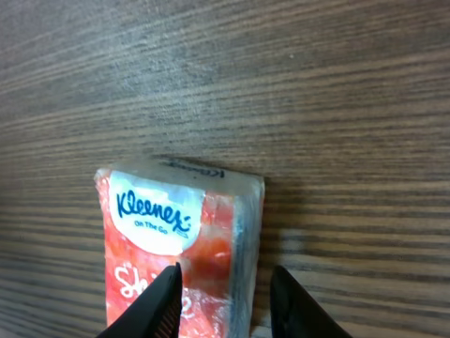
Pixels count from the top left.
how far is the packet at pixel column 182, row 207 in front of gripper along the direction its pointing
6mm.
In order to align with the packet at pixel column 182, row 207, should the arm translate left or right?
Left.
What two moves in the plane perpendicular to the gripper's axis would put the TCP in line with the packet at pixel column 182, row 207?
13mm to the left; 23mm up.
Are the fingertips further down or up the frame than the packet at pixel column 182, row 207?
Down.
